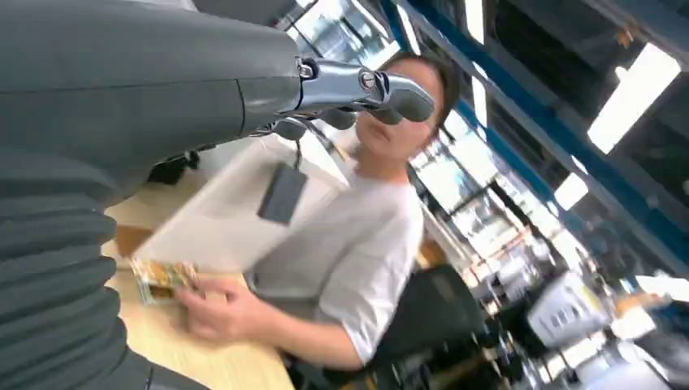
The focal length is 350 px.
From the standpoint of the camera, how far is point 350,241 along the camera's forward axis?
2.022 ft
